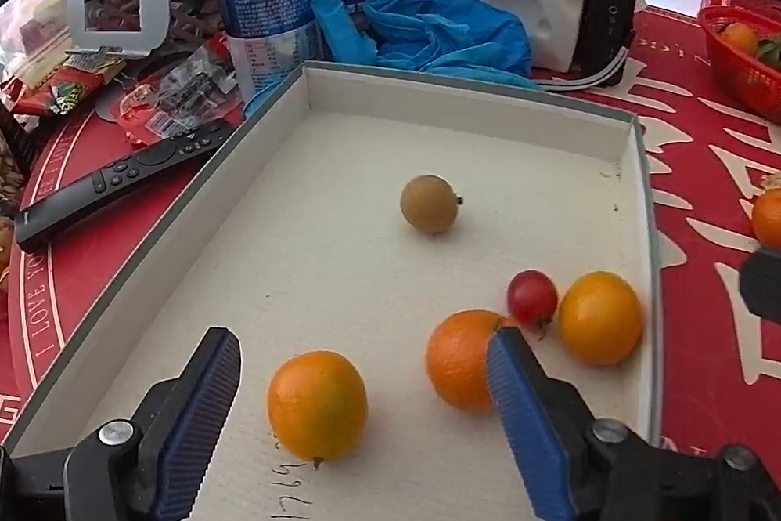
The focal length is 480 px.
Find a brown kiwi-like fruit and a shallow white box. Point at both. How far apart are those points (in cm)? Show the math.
Brown kiwi-like fruit: at (431, 204), depth ≈ 21.5 cm
Shallow white box: at (451, 118), depth ≈ 28.4 cm
Offset in the image plane ≈ 5.8 cm
Depth offset = 28.4 - 21.5 = 6.9 cm
Total distance = √(offset in the image plane² + depth offset²) = √(5.8² + 6.9²) = 9.0 cm
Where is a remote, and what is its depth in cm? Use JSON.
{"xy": [122, 182], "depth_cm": 26.7}
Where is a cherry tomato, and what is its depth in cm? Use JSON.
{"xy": [532, 294], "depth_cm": 17.7}
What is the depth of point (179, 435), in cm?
7.7
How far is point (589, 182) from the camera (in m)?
0.246
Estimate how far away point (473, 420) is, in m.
0.161
